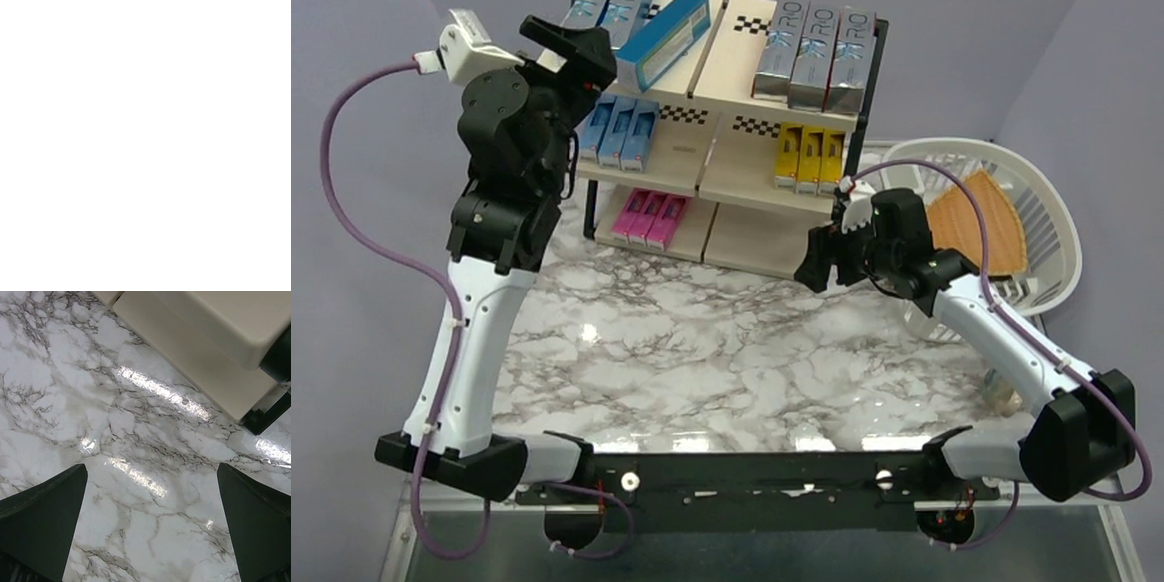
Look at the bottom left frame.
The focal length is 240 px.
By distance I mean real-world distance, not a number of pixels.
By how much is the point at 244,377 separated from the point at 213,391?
38 millimetres

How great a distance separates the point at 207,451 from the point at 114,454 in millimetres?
132

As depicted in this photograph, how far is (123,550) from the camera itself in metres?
0.334

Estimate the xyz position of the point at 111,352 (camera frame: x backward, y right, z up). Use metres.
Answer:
(-0.354, -0.050, 0.124)

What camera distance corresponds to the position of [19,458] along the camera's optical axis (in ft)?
1.328

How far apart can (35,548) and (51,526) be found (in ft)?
0.043

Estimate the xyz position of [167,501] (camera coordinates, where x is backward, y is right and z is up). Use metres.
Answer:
(-0.316, 0.029, -0.087)

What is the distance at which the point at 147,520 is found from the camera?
12.77 inches

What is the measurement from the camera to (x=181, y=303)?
0.089 meters

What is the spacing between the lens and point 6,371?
422 mm

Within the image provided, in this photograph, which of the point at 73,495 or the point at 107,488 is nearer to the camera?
the point at 73,495

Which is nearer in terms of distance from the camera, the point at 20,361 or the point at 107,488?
the point at 107,488

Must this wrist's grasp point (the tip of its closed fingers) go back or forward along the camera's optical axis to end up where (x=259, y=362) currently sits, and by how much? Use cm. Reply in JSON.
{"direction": "back", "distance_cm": 6.5}

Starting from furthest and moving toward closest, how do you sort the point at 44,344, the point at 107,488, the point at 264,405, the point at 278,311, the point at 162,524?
the point at 44,344
the point at 107,488
the point at 162,524
the point at 264,405
the point at 278,311

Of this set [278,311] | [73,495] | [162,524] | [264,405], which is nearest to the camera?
[278,311]

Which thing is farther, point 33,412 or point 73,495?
point 33,412

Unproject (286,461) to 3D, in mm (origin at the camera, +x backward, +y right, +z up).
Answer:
(-269, 166, -29)

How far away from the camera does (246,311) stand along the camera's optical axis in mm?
73

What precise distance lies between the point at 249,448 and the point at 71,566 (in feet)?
1.017

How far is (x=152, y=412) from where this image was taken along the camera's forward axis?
328 mm

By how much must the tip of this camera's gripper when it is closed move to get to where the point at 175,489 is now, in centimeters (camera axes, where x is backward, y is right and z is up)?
(-16.4, 3.6, -5.0)

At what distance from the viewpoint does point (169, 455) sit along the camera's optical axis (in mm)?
318

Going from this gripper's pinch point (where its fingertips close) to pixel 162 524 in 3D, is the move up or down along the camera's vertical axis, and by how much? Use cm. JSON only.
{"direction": "down", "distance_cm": 9.8}

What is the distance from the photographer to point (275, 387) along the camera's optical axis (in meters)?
0.258

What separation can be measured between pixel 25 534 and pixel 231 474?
9.3cm

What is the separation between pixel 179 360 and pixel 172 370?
0.033m

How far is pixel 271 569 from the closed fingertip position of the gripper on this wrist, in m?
0.086
